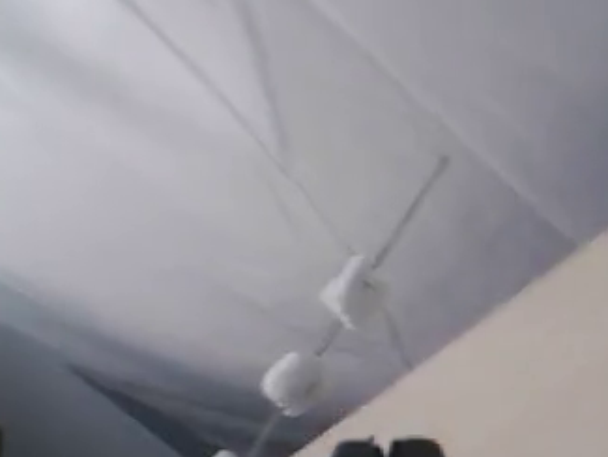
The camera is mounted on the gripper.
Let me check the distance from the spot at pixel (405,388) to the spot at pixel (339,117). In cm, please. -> ~25.5 centimeters
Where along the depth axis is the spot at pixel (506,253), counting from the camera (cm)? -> ~87.4 centimeters
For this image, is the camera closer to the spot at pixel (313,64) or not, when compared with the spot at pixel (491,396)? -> no
